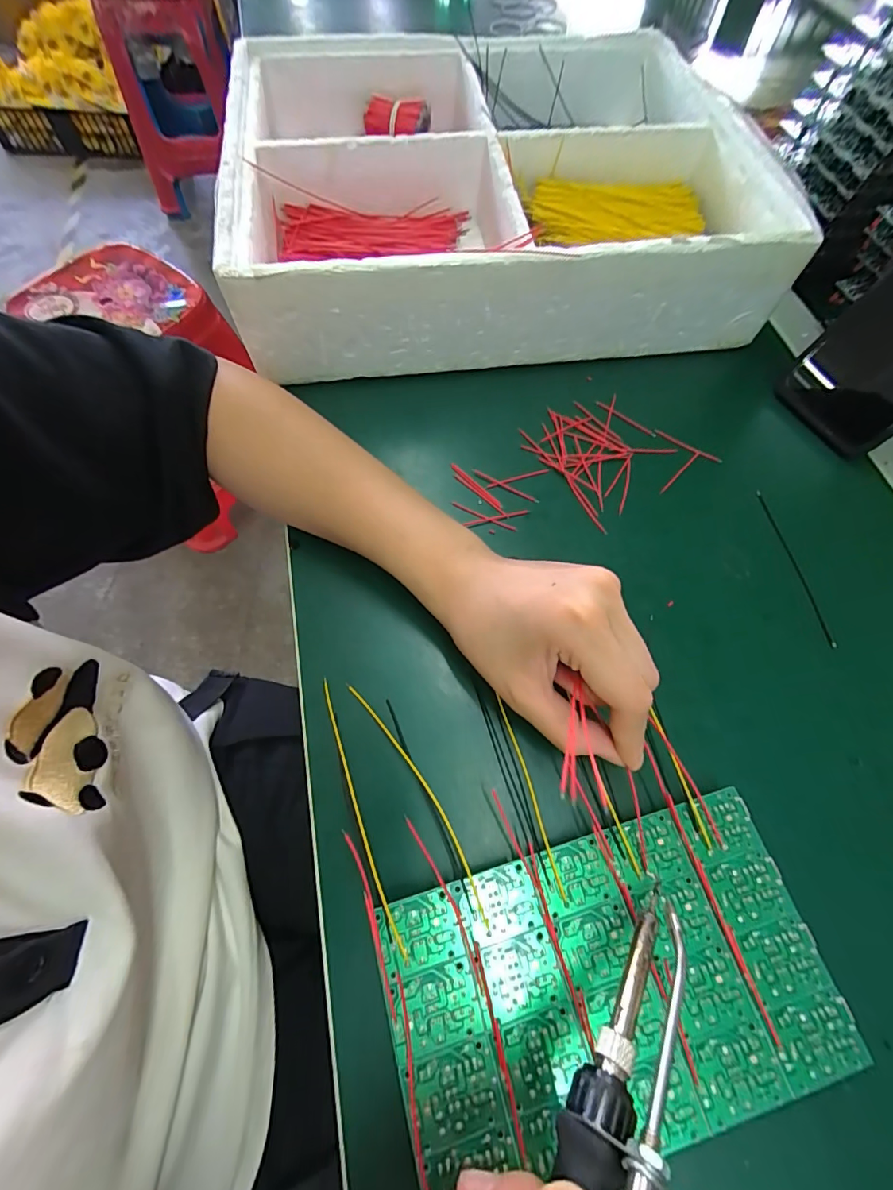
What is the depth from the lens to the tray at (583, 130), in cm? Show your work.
Edge pixels: (213, 210), (809, 203)
Real size across the line of sight ≈ 47.4 cm
Size in pixels = √((809 - 213)² + (210 - 203)²) = 596 px
Focal length ≈ 460 px
Depth = focal length × real size / size in pixels = 460 × 47.4 / 596 = 36.6 cm
